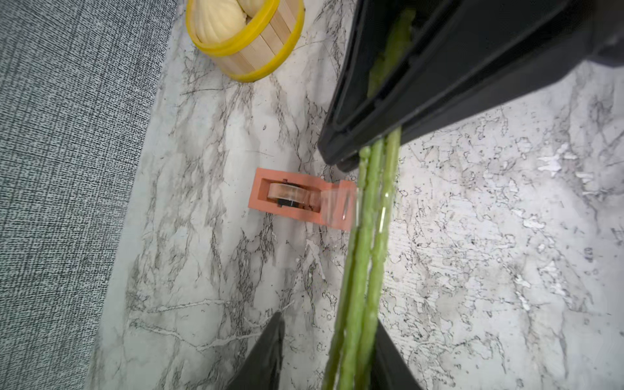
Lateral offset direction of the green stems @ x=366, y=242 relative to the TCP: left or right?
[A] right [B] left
A
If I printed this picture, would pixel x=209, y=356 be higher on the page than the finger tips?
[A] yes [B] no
B
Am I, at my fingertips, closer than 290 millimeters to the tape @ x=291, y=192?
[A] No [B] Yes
B
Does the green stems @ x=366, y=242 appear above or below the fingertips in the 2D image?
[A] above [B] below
A
